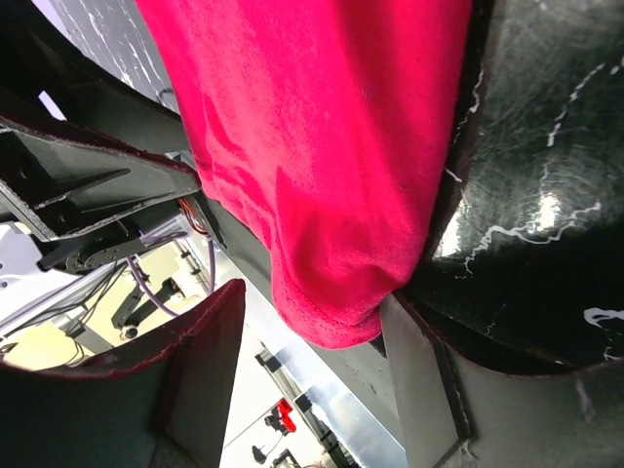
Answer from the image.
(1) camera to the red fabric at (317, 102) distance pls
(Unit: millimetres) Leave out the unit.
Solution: 100
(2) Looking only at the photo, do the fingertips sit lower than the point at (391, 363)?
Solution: no
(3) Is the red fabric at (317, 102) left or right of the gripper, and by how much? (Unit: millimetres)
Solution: right: 2
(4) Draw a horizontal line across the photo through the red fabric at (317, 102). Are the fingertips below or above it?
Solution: below
